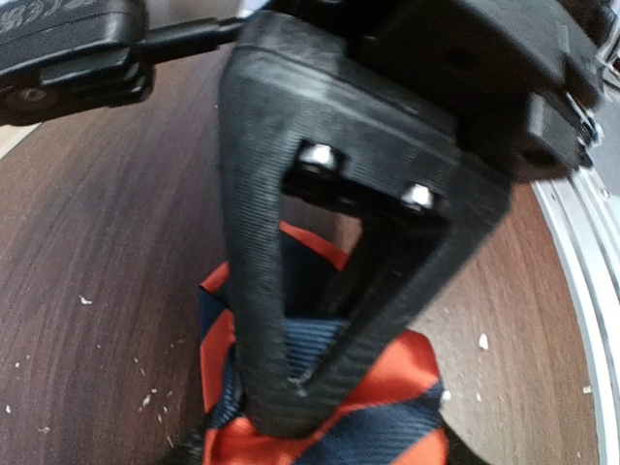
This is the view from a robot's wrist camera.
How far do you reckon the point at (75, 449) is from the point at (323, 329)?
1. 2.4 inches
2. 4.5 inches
2
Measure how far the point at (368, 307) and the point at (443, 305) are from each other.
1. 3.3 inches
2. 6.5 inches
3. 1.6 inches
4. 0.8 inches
1
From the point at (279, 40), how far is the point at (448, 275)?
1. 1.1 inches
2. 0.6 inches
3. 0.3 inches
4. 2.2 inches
4
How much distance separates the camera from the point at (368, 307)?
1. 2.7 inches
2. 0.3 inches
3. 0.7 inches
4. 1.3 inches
1
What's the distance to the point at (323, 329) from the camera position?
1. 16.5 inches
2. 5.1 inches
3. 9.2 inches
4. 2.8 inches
4
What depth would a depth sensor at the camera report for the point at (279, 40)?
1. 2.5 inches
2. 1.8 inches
2
